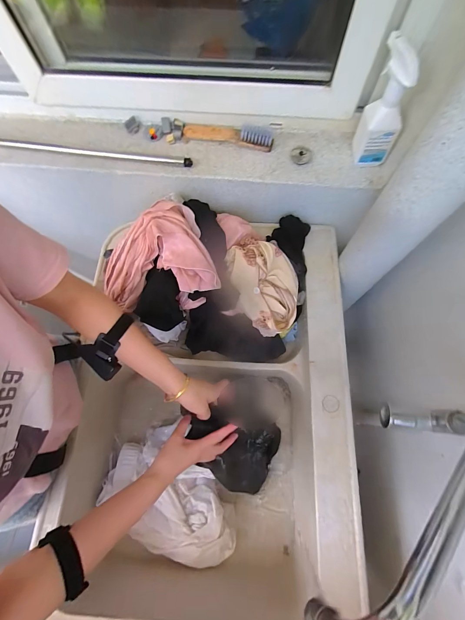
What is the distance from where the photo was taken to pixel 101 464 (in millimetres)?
658

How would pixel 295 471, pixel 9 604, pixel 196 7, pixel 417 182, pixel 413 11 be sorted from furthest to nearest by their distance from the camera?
pixel 196 7
pixel 295 471
pixel 413 11
pixel 417 182
pixel 9 604

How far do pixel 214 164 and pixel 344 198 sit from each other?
11.98 inches

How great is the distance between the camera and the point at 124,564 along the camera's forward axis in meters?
0.579

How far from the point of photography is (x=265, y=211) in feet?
2.239

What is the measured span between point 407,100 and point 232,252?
439mm

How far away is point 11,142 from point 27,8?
0.803ft

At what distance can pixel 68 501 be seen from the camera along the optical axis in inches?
23.63

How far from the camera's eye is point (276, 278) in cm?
60.4

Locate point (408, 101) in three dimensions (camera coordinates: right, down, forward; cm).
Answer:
(33.4, -39.6, 52.1)

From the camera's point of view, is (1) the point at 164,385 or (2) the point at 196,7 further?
(2) the point at 196,7

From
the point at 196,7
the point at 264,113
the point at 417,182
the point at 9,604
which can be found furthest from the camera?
the point at 196,7

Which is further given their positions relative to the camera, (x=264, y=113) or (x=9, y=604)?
(x=264, y=113)

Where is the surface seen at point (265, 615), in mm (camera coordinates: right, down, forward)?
(58, 539, 485)

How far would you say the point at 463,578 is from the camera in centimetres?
39.1

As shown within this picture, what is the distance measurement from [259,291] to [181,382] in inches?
10.10

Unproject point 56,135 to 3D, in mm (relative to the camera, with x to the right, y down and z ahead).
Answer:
(-416, -413, 649)

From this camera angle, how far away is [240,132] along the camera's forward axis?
0.600m

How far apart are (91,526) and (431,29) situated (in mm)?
927

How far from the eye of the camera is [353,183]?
0.587 meters

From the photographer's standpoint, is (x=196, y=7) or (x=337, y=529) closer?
(x=337, y=529)

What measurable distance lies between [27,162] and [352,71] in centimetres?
69.9

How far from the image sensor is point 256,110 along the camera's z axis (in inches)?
23.11
